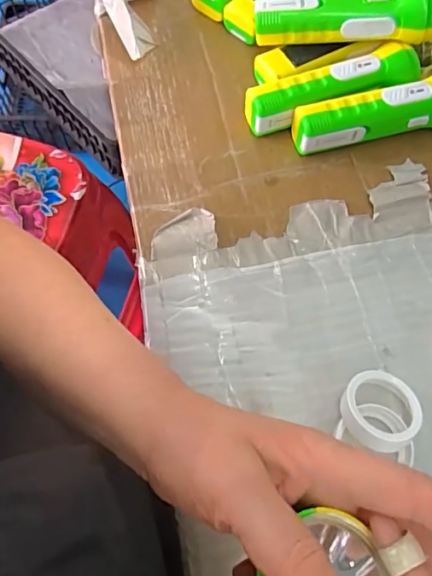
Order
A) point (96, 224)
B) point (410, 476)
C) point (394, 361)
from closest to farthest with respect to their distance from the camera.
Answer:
point (410, 476) → point (394, 361) → point (96, 224)

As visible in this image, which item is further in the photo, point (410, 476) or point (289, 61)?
point (289, 61)

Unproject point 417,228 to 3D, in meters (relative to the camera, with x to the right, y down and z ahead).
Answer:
(0.167, -0.049, 0.397)

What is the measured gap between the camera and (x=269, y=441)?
8.27 inches

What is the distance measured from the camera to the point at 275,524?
0.184 metres

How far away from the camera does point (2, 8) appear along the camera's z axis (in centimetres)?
116.4

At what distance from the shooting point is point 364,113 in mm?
392

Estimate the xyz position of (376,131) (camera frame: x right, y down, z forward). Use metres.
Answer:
(0.137, -0.134, 0.408)

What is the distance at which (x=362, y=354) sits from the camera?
36.6 centimetres

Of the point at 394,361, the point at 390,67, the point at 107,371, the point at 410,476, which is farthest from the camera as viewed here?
the point at 390,67

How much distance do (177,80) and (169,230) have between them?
156mm

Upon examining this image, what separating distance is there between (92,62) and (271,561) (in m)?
1.168

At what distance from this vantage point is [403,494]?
192mm

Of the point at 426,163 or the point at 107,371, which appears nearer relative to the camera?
the point at 107,371

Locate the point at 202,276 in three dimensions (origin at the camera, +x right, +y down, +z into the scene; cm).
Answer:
(-1.0, -1.0, 38.5)

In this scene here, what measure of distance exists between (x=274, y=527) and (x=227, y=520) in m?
0.017

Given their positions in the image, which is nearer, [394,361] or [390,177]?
[394,361]

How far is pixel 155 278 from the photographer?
1.273ft

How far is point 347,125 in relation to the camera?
396 mm

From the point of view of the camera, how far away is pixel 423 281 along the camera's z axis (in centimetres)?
38.0

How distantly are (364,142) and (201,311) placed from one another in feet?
0.692

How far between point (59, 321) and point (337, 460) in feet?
0.527

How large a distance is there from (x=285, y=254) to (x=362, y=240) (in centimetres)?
6.5
